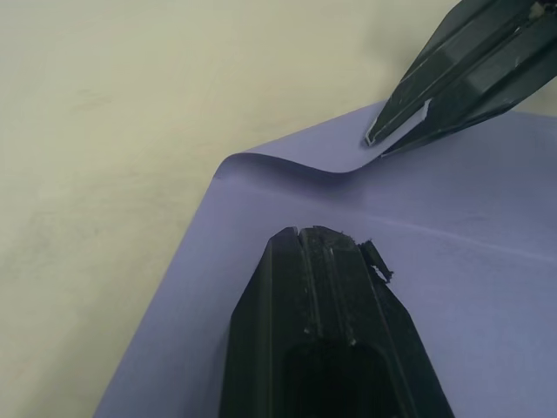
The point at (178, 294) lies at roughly 9.2 cm from the camera.
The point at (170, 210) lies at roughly 11.1 cm from the camera.
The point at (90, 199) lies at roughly 11.4 cm from the camera.
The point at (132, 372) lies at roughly 7.9 cm from the camera.
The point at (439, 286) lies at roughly 9.6 cm from the camera.
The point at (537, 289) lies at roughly 9.6 cm from the camera.
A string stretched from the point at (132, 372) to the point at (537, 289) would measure 11.0 cm.
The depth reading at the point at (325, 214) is 10.7 cm.
